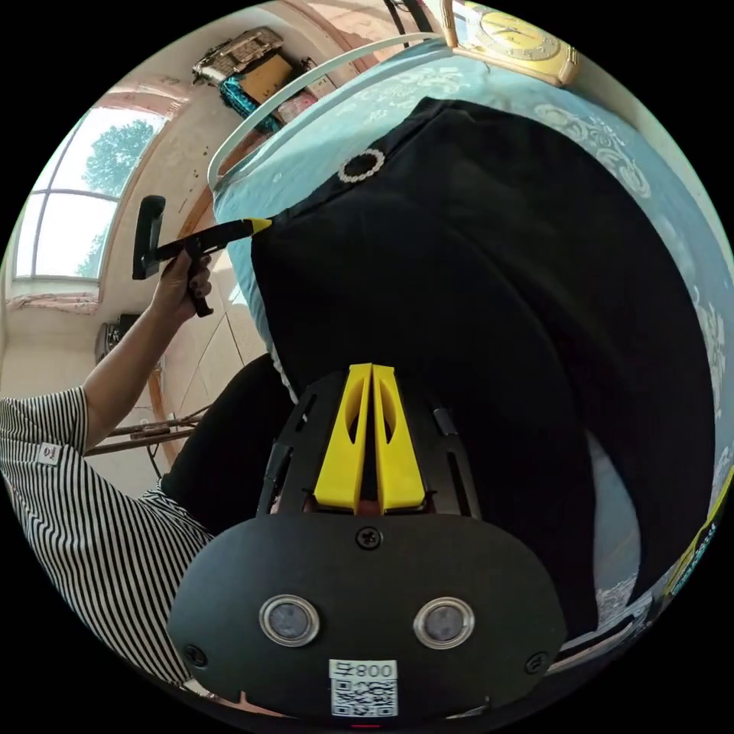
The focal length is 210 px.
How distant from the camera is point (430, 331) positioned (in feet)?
0.650

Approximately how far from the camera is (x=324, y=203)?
24.9 centimetres

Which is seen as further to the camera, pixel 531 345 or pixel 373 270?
pixel 373 270

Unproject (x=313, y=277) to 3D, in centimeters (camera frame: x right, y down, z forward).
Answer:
(-6.9, -11.8, 24.3)

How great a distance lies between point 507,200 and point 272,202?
40.9 cm

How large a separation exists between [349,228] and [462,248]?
13.9 cm

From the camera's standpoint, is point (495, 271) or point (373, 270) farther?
point (373, 270)

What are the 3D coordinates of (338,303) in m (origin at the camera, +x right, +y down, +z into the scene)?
(-0.036, -0.079, 0.233)

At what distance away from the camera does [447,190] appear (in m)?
0.174

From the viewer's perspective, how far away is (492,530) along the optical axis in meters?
0.044

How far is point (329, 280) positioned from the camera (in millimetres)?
236

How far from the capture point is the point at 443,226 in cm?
18.5

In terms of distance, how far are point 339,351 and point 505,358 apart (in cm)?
16.8

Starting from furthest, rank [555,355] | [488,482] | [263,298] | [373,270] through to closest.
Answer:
[263,298] → [373,270] → [488,482] → [555,355]

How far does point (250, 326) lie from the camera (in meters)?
1.264

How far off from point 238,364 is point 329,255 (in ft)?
4.597

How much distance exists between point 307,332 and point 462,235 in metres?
0.202

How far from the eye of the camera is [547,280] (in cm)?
14.4

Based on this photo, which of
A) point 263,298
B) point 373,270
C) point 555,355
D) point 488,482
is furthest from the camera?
point 263,298

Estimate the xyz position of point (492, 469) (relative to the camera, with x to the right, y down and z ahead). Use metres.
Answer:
(0.118, 0.092, 0.176)

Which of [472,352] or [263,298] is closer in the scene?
[472,352]

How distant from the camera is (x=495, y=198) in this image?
155mm

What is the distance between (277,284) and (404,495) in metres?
0.293
